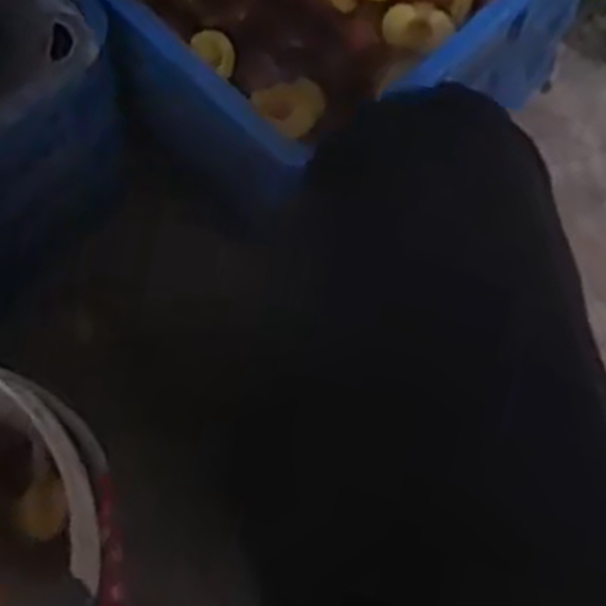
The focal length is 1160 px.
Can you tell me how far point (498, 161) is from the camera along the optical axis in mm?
530

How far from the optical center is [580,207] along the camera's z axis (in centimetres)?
104.8

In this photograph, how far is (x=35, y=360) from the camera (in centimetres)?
94.1

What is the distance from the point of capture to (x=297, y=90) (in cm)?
86.9

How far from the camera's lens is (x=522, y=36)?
33.55 inches

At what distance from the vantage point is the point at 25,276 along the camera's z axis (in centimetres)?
90.1

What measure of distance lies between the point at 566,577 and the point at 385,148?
8.10 inches

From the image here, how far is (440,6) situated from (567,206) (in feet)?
0.852

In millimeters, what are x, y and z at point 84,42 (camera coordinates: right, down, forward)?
(-123, -147, 636)

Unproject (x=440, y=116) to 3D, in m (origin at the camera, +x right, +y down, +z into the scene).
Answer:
(0.063, -0.086, 0.533)

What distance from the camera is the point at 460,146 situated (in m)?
0.534

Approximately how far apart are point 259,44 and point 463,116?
0.372 meters

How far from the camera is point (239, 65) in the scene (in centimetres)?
87.8

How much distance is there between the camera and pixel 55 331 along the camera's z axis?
94.3 centimetres

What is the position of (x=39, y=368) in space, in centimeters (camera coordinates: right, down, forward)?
(-21.7, 5.4, 94.6)
